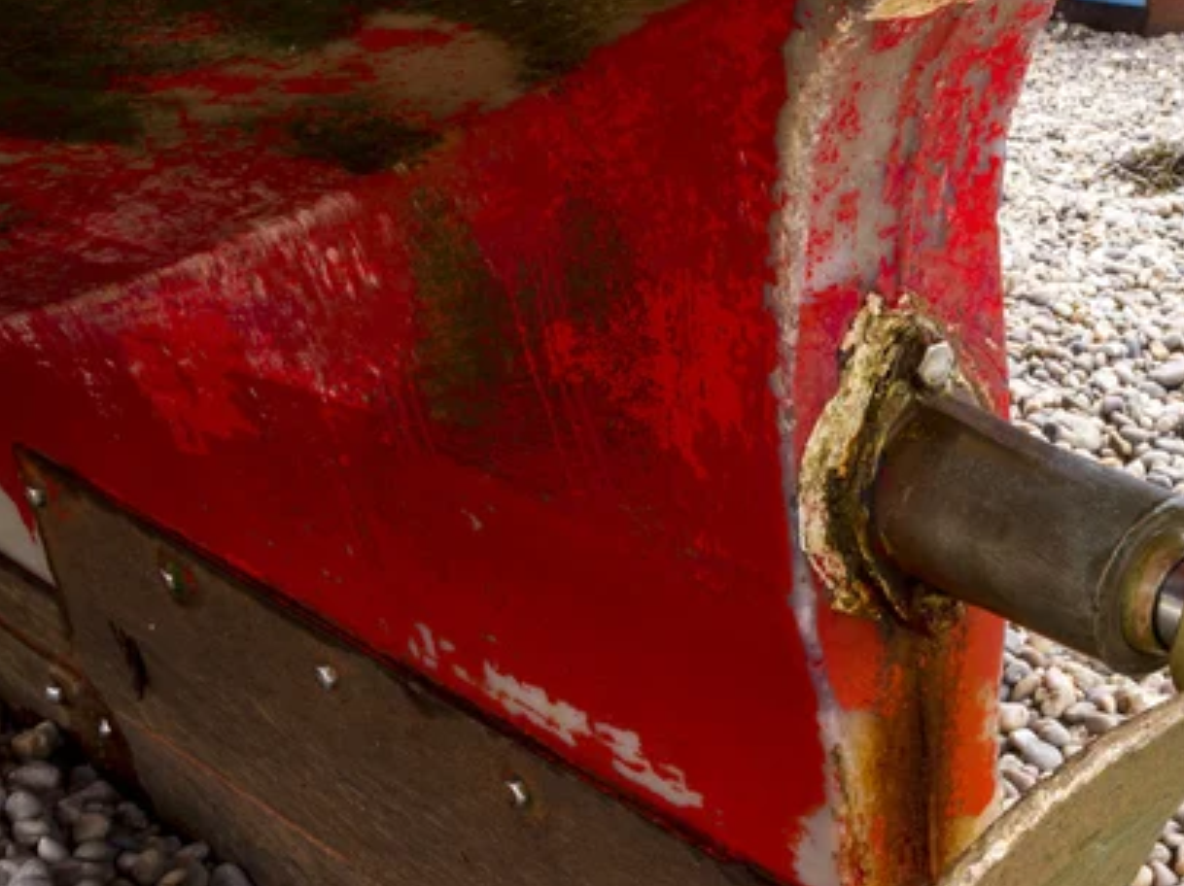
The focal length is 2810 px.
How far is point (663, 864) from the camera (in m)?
1.04
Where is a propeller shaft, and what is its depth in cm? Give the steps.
Position in the image: (1036, 531)
Opposite edges: (882, 459), (1182, 604)
Size in pixels = √((1182 − 882)² + (604 − 459)²) = 333 px
True size ≈ 10.9 cm
Depth = focal length × true size / size in pixels = 2810 × 10.9 / 333 = 92.0 cm
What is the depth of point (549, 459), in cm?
101.2
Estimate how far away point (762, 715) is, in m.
0.98
